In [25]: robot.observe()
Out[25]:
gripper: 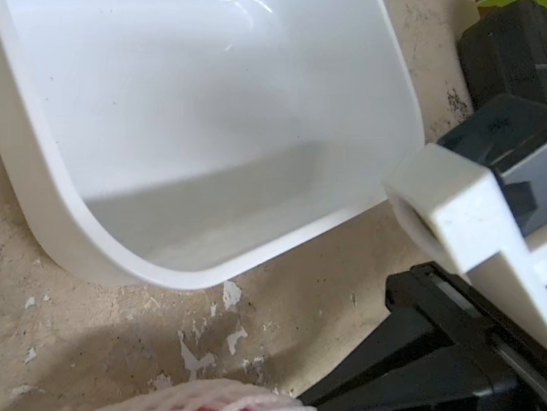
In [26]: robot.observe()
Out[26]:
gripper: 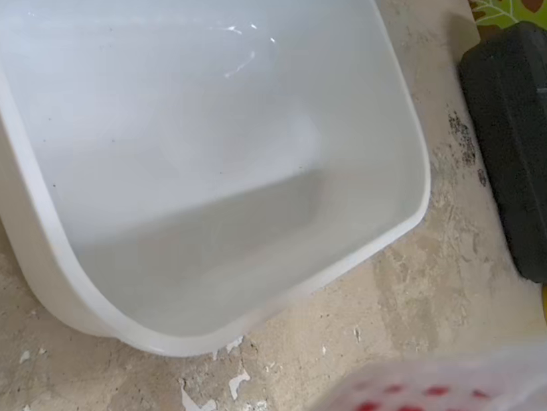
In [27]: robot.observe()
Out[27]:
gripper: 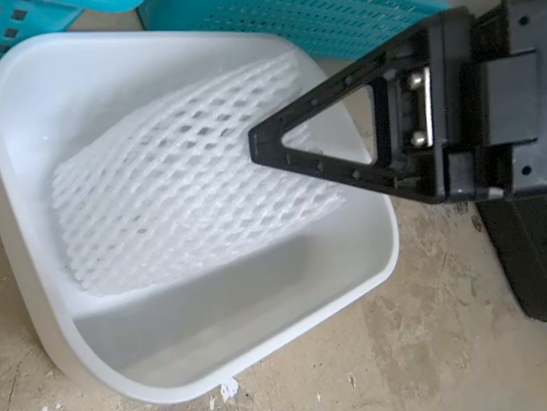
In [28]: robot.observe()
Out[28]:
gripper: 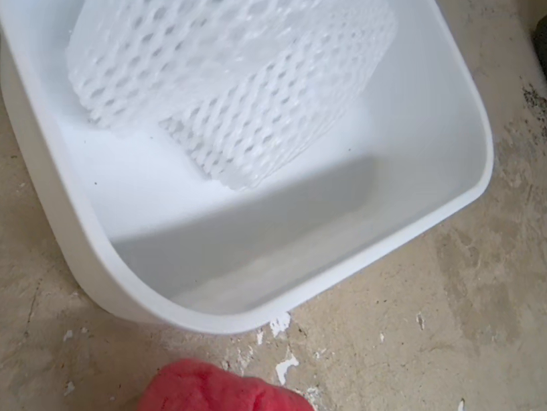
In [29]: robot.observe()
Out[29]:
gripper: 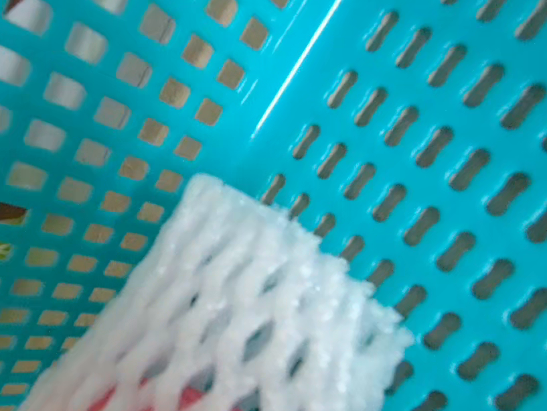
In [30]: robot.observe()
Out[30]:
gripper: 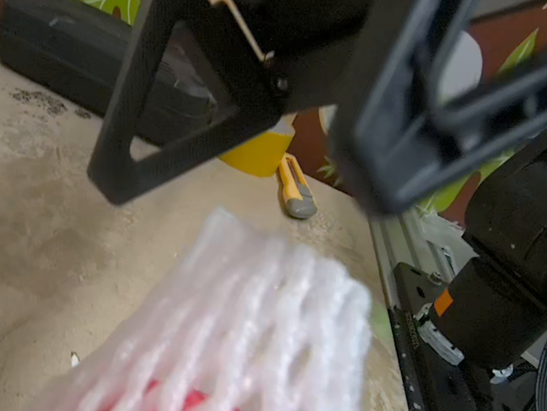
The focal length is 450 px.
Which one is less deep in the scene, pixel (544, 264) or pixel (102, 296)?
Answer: pixel (102, 296)
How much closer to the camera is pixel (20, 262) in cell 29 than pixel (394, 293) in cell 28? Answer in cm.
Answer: 19.8
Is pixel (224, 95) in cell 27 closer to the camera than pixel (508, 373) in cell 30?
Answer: yes
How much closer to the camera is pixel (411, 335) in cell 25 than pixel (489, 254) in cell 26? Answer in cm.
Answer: 31.0
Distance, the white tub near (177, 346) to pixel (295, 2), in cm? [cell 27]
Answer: 22.6
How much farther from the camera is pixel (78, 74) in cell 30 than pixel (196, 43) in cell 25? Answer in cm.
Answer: 16.9
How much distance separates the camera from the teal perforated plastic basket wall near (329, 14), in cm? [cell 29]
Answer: 13.2
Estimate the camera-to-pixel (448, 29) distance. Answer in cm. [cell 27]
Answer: 19.4
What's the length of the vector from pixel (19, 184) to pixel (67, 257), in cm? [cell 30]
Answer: 8.1
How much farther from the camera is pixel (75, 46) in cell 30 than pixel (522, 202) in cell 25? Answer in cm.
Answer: 27.7
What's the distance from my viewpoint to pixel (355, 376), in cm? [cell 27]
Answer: 34.4
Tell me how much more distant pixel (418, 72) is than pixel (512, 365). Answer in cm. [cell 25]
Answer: 31.8
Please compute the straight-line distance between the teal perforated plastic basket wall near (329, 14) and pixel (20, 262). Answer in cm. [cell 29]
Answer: 10.2
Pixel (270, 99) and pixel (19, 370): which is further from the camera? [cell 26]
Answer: pixel (270, 99)
